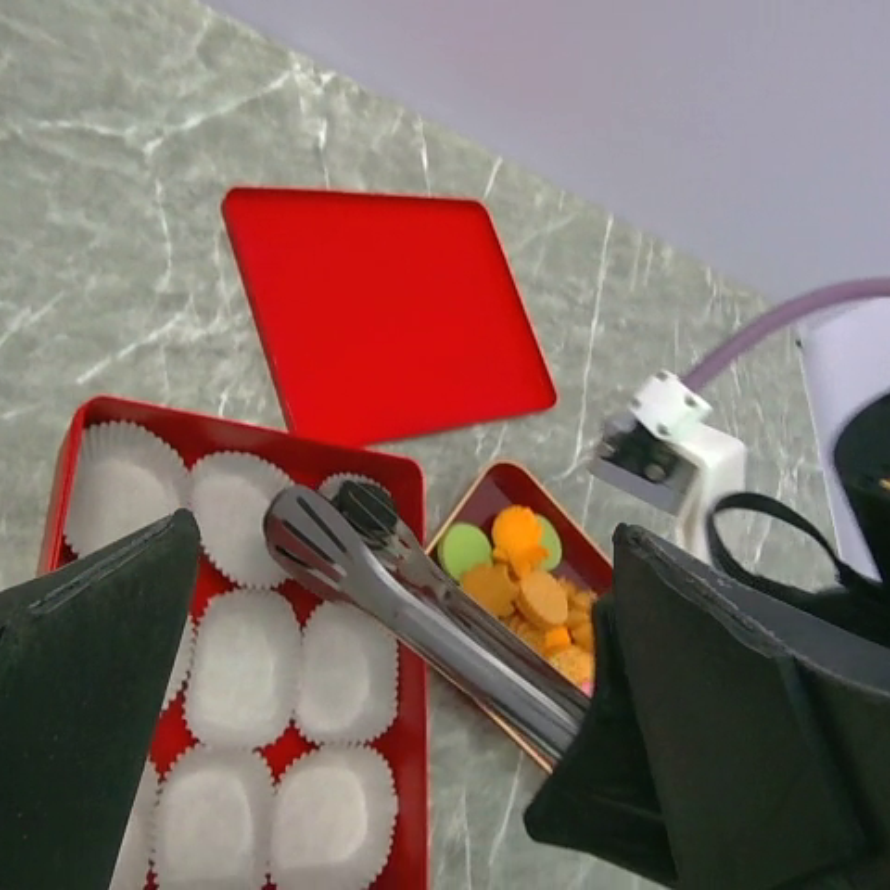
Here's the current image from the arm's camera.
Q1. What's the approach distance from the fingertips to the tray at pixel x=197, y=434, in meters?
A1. I'd say 0.183 meters.

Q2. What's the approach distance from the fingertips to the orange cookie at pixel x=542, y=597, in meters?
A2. I'd say 0.161 meters.

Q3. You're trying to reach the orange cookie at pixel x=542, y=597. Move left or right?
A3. Right, that's it.

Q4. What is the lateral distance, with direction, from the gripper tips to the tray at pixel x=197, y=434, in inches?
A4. Maybe 5.0 inches left.

